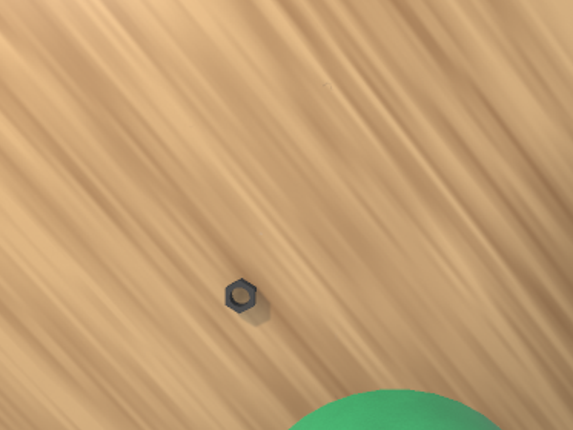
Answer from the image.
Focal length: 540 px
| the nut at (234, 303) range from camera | 0.176 metres |
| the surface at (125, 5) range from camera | 0.176 metres |
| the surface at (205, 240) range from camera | 0.179 metres |
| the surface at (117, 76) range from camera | 0.177 metres |
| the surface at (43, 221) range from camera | 0.182 metres |
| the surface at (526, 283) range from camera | 0.173 metres |
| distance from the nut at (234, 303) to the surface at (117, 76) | 0.080 metres |
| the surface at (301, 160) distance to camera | 0.175 metres |
